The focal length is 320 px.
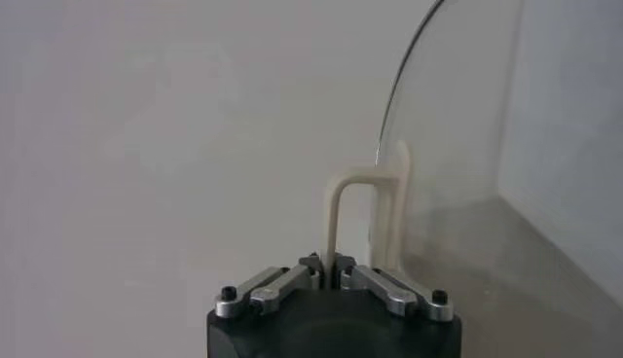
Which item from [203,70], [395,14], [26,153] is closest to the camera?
[395,14]

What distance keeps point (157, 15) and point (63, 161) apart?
305mm

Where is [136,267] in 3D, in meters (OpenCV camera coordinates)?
(-0.322, 0.158, 0.580)

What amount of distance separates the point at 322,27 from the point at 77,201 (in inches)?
19.96

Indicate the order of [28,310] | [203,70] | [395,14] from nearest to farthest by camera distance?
[395,14] → [203,70] → [28,310]

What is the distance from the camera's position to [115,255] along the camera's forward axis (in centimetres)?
57.6

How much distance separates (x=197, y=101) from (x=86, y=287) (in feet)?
1.346

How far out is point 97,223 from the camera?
0.562 meters

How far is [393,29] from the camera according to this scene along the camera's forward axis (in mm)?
460

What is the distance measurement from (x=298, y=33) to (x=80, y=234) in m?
0.514

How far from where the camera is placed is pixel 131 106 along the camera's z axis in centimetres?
51.2

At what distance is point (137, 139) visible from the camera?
20.94 inches

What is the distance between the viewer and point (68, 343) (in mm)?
619

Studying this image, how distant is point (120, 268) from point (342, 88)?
19.99 inches

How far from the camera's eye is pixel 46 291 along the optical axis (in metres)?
0.596

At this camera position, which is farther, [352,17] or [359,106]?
[359,106]

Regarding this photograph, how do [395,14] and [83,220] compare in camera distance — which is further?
[83,220]

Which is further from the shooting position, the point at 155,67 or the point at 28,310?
the point at 28,310

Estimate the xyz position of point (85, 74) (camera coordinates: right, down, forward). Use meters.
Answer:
(-0.353, -0.164, 0.490)

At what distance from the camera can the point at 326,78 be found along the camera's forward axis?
0.492 meters

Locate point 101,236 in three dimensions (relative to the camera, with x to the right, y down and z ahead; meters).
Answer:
(-0.378, 0.101, 0.568)

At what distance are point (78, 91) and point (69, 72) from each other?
0.098 ft

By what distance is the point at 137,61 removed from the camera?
1.579 feet
